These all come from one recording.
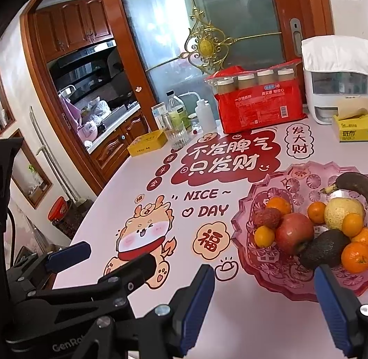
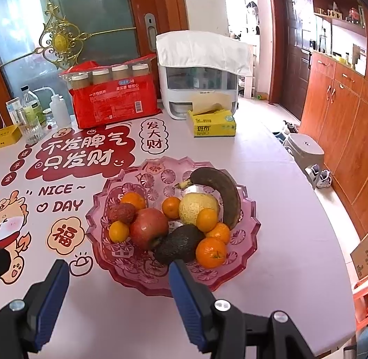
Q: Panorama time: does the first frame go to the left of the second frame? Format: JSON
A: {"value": "yes"}
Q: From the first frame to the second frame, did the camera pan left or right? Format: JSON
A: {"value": "right"}
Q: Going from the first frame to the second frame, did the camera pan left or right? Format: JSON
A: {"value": "right"}
